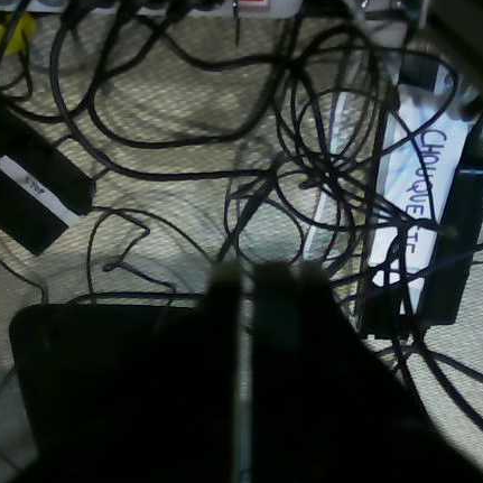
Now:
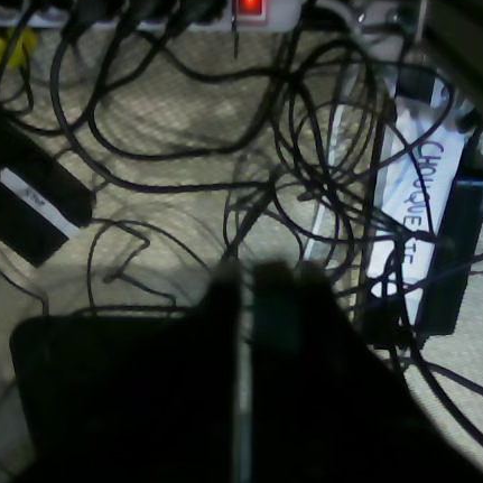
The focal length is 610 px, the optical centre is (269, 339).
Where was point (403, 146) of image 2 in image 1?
[406, 133]
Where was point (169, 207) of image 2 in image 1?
[170, 196]
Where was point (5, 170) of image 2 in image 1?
[4, 158]
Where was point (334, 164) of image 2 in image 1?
[336, 152]
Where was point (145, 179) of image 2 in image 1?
[145, 167]
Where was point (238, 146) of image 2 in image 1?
[239, 133]
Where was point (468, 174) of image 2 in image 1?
[472, 162]
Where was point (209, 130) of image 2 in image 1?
[210, 118]
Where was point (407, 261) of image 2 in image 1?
[409, 250]
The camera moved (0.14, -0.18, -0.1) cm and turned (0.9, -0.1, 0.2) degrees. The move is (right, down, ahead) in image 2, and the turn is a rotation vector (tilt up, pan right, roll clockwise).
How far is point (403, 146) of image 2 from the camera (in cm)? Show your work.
Match in image 1: (406, 133)
Lens distortion: small
With the camera's turn undone = (406, 133) rotated by (-0.9, 0.1, -0.2) degrees = (406, 143)
Shift in x = 406 - 403 = 3 px, too small to triangulate
Estimated depth ≈ 62.7 cm
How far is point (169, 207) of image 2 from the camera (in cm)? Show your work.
Match in image 1: (170, 196)
Lens distortion: small
With the camera's turn undone = (170, 196) rotated by (-0.9, 0.1, -0.2) degrees = (171, 206)
Shift in x = 171 - 169 = 2 px, too small to triangulate
Estimated depth ≈ 78.1 cm
